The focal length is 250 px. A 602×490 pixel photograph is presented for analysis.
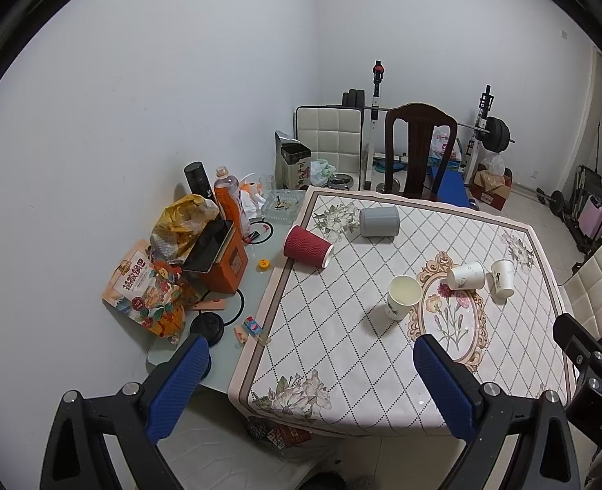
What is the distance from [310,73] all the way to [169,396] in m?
2.115

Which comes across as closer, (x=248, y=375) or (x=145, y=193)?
(x=248, y=375)

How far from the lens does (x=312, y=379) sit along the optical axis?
451 mm

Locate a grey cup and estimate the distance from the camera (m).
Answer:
(379, 221), 0.656 m

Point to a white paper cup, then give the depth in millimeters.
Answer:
(466,275), 518 millimeters

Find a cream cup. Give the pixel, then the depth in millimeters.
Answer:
(404, 297), 465 millimeters

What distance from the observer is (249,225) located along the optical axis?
2.419ft

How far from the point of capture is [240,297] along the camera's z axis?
0.610 metres

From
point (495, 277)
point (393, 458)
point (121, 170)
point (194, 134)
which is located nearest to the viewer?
point (121, 170)

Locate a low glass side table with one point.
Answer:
[263, 279]

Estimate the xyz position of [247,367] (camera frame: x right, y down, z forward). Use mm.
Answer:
(-115, 256, 476)

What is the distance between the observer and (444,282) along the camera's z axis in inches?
22.74

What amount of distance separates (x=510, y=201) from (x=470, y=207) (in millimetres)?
1014

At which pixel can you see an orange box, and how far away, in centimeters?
[222,263], 54.2 centimeters

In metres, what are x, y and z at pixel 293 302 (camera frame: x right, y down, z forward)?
(-0.017, 0.135, 0.583)

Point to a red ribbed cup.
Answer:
(308,247)

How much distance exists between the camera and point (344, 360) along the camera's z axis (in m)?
0.472

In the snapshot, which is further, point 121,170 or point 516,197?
point 516,197

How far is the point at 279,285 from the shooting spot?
2.034 ft

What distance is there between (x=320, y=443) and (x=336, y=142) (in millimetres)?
1522

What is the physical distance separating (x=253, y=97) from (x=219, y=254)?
0.746m

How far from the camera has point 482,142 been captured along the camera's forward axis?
174.4 cm

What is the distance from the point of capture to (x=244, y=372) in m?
0.468
